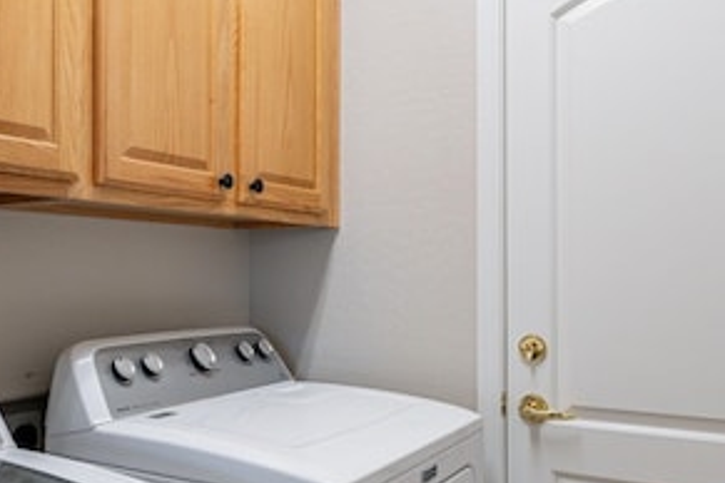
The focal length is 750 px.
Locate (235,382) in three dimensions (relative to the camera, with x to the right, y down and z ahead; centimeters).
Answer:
(-33, 37, 188)

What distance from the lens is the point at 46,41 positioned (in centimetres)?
123

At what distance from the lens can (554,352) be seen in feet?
6.18

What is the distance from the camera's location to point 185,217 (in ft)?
6.42

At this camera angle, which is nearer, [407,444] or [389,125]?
[407,444]

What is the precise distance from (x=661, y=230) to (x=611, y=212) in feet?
0.36

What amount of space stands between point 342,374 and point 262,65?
0.88 m

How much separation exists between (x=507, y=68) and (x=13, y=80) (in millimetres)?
1225

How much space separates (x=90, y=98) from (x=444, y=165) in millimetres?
992

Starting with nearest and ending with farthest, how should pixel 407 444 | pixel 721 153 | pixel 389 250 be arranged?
pixel 407 444
pixel 721 153
pixel 389 250

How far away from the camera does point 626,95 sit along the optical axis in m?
1.84

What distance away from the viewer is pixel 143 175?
142 cm

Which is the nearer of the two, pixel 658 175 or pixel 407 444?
pixel 407 444

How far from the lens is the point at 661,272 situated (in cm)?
179

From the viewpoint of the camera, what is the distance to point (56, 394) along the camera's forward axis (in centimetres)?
147

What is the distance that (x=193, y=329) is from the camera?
199 cm

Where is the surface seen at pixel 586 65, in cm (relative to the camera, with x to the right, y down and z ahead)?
(51, -41, 188)

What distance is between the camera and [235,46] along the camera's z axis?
1719mm

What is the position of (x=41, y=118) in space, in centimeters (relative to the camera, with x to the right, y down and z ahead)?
(-55, -21, 121)

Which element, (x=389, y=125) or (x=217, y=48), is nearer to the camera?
(x=217, y=48)

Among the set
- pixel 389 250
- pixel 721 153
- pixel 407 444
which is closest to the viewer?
pixel 407 444

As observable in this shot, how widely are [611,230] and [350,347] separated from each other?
74 cm

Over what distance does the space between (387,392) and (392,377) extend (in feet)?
0.28
